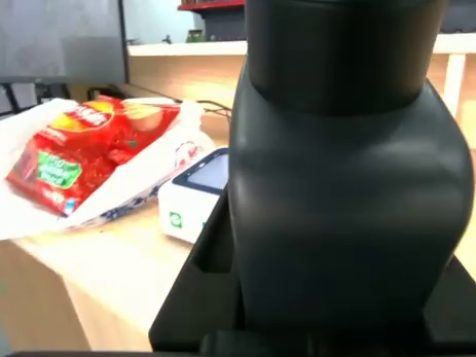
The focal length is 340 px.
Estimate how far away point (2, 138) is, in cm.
43.9
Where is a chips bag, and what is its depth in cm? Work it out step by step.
Position in the image: (95, 138)
Endpoints: (27, 196), (134, 103)
Size in the image = √((134 − 27)² + (196 − 103)²) = 142 px
Real size ≈ 17.1 cm
Depth = focal length × real size / size in the image = 340 × 17.1 / 142 = 40.9 cm
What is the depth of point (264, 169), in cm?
5.1
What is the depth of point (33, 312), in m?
1.010
